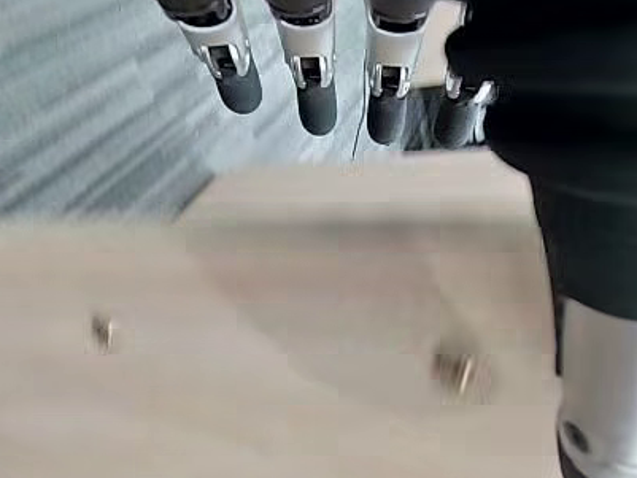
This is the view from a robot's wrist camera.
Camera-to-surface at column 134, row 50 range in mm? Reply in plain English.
Roughly 943mm.
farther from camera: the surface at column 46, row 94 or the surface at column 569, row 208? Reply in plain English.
The farther one is the surface at column 46, row 94.
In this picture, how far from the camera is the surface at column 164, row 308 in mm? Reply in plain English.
Estimated at 128mm.
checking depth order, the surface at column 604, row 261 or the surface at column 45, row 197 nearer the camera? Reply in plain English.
Looks like the surface at column 604, row 261.
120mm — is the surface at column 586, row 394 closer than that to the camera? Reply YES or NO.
YES.
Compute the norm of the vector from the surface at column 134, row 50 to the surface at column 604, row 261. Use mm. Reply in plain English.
About 1017mm.
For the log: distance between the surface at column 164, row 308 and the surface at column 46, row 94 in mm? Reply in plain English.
Close to 805mm.
